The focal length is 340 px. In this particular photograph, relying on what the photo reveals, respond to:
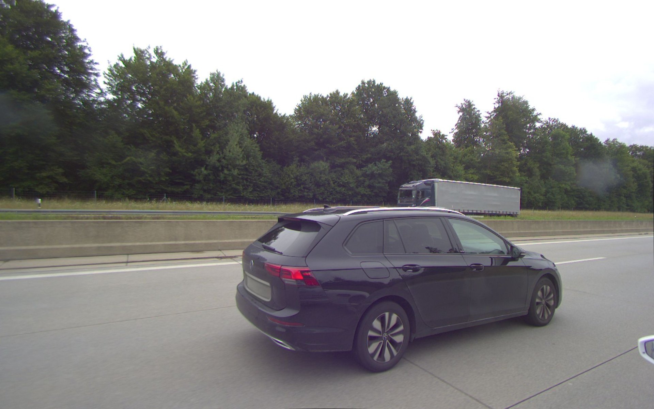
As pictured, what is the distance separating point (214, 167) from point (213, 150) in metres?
3.10

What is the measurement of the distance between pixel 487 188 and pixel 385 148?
23.9m

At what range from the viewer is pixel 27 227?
27.1 ft

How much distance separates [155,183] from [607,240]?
42485 mm

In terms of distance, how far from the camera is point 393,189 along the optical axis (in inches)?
2354

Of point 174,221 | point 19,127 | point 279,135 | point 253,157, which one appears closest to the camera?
point 174,221

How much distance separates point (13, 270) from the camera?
685cm

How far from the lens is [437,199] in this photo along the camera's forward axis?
1241 inches

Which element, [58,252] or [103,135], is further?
[103,135]

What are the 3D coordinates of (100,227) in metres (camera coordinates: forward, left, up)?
(9.02, 6.14, -0.54)

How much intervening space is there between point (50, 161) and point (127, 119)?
9.11 metres

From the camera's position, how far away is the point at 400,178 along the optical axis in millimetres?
61081

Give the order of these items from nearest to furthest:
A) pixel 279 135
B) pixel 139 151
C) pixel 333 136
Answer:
pixel 139 151
pixel 279 135
pixel 333 136

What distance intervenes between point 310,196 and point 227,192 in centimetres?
1410

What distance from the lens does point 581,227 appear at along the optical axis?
22813 mm

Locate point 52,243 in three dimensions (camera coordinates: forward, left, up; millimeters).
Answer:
(8480, 7011, -898)

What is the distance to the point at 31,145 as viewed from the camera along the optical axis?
34354 mm

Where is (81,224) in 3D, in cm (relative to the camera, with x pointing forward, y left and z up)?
(881, 651, -45)

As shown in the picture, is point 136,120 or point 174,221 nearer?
point 174,221

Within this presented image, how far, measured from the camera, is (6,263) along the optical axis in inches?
299

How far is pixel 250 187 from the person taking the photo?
47163mm

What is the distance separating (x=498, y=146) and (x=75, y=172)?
79604 millimetres

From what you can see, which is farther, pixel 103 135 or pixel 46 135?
pixel 103 135
